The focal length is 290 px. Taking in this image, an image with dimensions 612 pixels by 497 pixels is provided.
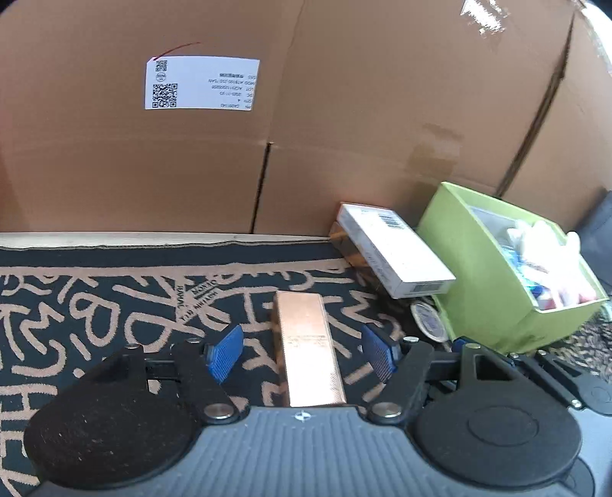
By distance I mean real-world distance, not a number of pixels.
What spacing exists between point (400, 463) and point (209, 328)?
0.498 ft

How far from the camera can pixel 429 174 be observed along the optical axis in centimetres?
27.2

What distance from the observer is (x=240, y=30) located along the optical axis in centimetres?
13.7

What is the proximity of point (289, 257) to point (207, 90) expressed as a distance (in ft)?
0.50

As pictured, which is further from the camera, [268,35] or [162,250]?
[162,250]

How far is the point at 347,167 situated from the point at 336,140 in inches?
1.14

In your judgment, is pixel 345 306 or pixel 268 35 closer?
pixel 268 35

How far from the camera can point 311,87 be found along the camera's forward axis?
18.1cm

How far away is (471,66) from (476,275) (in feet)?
0.65

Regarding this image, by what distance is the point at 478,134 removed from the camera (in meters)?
0.25

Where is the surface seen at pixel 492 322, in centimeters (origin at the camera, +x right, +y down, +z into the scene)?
(14.0, 4.7, 17.6)

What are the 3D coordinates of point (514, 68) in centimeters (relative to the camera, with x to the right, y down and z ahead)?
(23.1, -21.1, 19.4)

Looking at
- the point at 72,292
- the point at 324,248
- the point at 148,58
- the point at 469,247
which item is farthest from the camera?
the point at 324,248

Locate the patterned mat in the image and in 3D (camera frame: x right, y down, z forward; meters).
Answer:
(95, 306), at (-0.143, 0.032, 0.153)

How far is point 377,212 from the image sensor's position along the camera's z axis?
10.48 inches

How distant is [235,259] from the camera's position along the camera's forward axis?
227 millimetres

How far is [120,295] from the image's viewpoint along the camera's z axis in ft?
0.55

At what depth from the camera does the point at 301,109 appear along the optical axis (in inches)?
7.53
